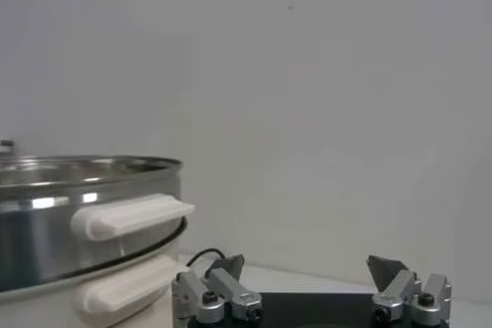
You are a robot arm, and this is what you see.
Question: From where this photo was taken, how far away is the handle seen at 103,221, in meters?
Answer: About 0.232 m.

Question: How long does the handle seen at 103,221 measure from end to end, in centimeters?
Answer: About 9.5 cm.

